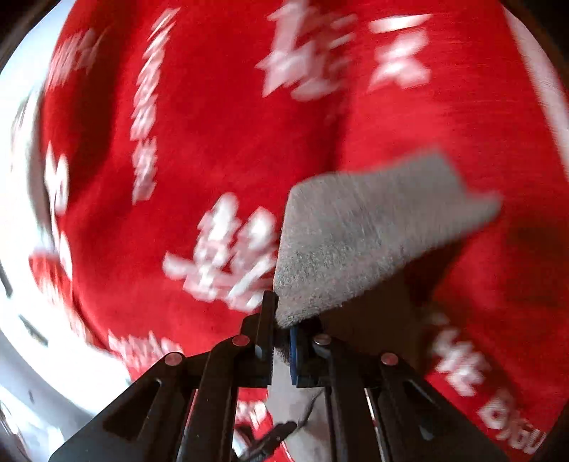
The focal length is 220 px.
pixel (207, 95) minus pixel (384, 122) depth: 7.0 cm
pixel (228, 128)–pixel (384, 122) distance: 19.5 cm
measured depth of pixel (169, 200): 31.6 cm
